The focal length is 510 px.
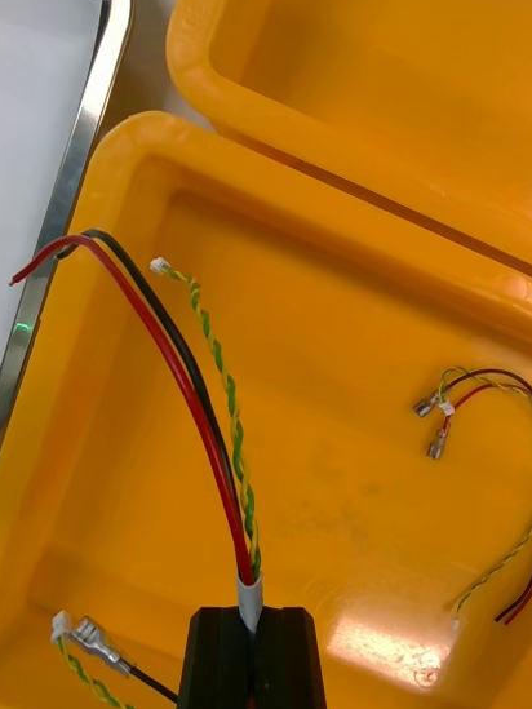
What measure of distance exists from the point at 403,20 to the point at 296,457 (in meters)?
0.224

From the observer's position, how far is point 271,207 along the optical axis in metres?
0.202

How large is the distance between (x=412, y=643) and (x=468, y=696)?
0.056 meters

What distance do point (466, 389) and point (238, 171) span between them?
0.556ft

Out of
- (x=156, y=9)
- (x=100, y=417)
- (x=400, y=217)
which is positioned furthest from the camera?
(x=100, y=417)

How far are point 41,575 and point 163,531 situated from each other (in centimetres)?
8.3

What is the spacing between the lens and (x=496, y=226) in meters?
0.200

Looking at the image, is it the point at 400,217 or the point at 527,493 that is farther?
the point at 527,493

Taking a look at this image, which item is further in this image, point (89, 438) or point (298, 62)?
point (89, 438)

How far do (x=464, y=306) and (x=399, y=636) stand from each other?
20.5 centimetres

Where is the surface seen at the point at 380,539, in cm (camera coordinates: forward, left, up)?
(29.4, -6.7, -10.8)

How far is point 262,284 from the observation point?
0.877 feet

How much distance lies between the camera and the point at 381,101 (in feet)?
0.822

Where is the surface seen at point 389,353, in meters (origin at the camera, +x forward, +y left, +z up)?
(0.274, -0.066, 0.000)

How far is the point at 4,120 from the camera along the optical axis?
25.0cm

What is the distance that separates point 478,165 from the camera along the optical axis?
0.256 meters

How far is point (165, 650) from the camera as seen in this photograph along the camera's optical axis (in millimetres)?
311

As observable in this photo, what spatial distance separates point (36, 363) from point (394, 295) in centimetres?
17.6

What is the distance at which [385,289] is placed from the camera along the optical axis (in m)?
0.268

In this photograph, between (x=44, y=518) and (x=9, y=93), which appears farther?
(x=44, y=518)

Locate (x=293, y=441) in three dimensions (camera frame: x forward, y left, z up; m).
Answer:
(0.283, -0.015, -0.048)

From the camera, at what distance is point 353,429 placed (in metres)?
0.282

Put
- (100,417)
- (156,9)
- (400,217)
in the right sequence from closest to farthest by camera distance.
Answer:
1. (400,217)
2. (156,9)
3. (100,417)
